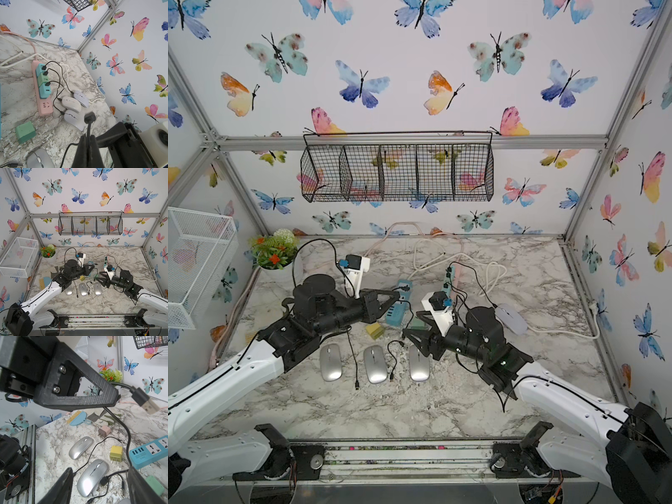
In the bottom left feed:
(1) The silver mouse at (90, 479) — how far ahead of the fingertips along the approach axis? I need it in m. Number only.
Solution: 0.116
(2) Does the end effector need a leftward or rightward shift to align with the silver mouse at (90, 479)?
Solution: left
